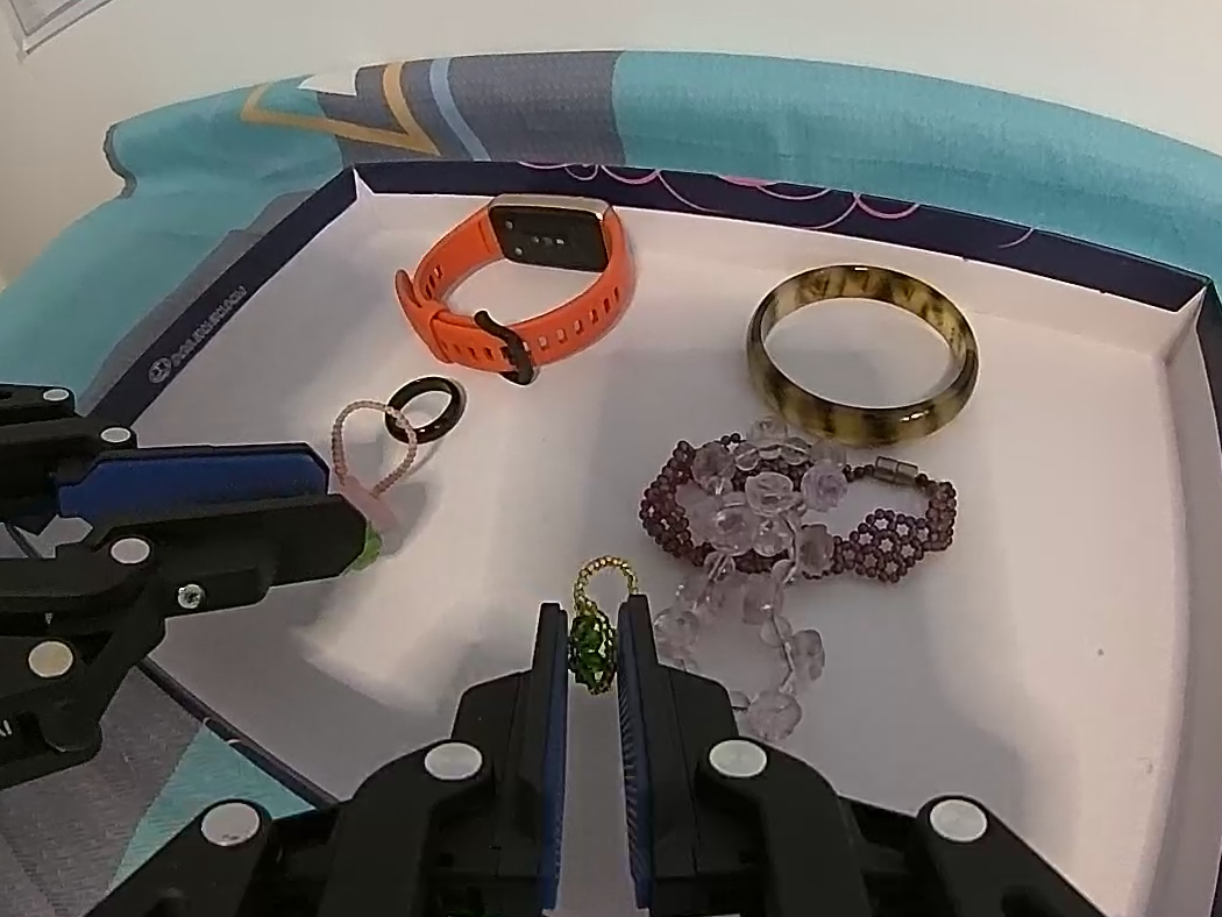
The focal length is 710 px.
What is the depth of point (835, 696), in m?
0.125
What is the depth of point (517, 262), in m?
0.231
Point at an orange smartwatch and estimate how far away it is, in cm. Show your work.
Pixel: (532, 230)
Edges: (429, 349), (618, 217)
Size in the image = sqrt((618 - 429)**2 + (349 - 217)**2) = 231 px
Real size ~ 6.7 cm
Distance from the camera = focal length * real size / size in the image = 710 * 6.7 / 231 = 20.6 cm
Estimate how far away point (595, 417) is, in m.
0.181
